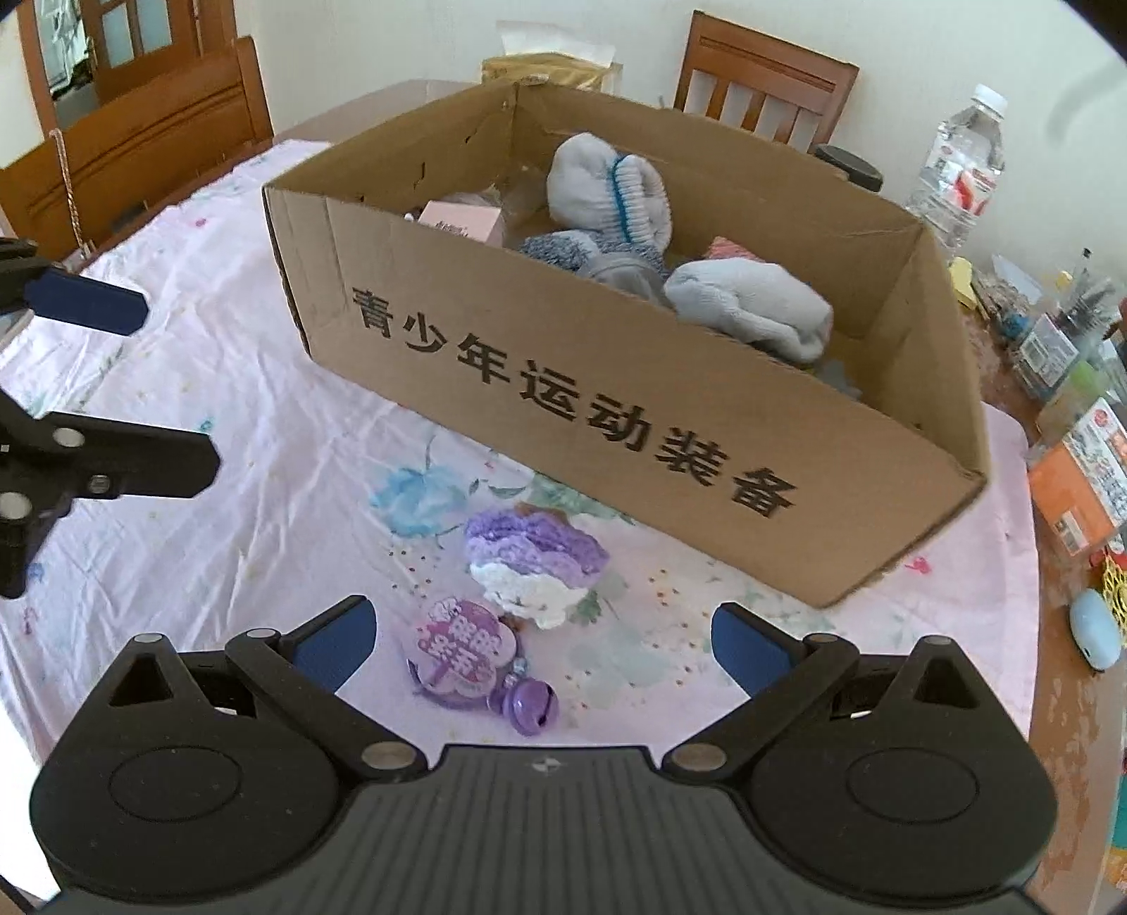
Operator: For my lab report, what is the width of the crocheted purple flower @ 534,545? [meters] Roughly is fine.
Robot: 0.02 meters.
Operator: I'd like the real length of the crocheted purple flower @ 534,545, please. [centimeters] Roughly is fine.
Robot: 5 centimeters.
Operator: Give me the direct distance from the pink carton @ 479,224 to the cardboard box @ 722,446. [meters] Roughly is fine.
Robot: 0.16 meters.
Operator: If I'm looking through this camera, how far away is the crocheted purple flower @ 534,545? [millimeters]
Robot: 172 millimeters.
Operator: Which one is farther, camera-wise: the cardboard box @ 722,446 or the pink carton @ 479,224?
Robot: The pink carton.
